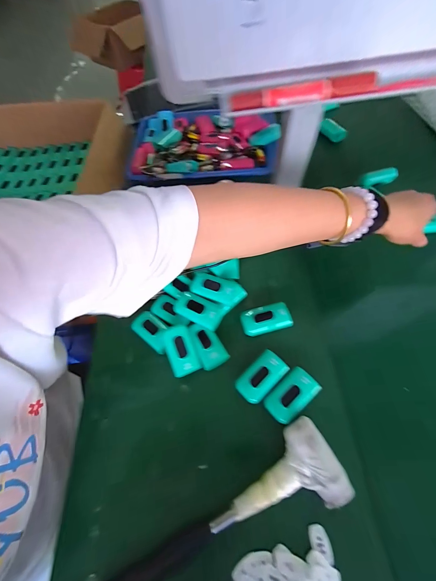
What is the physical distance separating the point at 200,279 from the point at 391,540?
43.1 centimetres

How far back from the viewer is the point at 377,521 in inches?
13.82

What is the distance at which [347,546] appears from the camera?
334mm

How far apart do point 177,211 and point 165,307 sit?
20.6 centimetres

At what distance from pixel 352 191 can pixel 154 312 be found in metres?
0.304

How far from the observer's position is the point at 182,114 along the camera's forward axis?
24.98 inches

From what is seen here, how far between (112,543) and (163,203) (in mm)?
363

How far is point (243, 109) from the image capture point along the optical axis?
0.265m

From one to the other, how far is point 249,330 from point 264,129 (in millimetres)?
472

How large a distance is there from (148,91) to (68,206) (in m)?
0.787

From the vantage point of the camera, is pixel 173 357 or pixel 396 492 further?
pixel 396 492

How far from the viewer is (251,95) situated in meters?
0.264

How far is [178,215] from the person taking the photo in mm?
207

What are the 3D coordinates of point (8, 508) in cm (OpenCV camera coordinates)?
(-19.8, 20.6, 23.7)

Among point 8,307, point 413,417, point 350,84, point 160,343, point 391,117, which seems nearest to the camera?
point 8,307

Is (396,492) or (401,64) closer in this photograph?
(401,64)

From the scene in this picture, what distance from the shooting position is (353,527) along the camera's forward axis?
35.1 cm

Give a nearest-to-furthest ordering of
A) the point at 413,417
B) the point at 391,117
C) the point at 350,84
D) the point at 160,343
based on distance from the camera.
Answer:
the point at 350,84 → the point at 160,343 → the point at 413,417 → the point at 391,117

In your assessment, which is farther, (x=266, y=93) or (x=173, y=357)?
(x=173, y=357)

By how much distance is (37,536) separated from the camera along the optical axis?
0.342m

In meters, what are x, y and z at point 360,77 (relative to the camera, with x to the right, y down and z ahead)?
(0.143, -0.214, 0.252)

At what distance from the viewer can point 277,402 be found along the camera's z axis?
1.003 ft

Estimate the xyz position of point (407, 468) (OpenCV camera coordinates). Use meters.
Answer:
(0.298, 0.281, 0.395)
